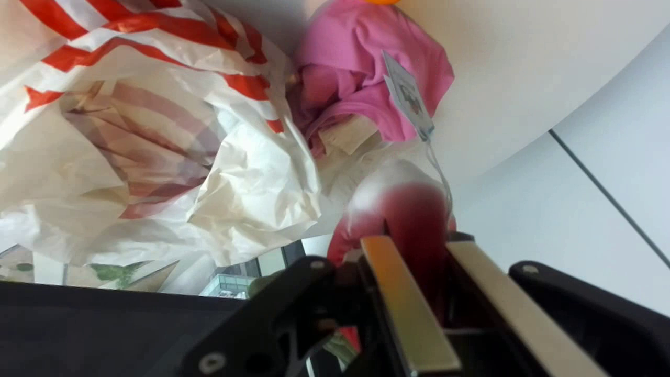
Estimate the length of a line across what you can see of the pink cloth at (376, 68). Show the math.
Actual size ≈ 17.4 cm
Edge pixels: (299, 83), (446, 56)
Size in pixels = √((446 − 299)² + (83 − 56)²) = 149 px
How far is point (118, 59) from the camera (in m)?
0.319
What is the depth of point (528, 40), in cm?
52.2
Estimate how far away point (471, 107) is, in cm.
61.1
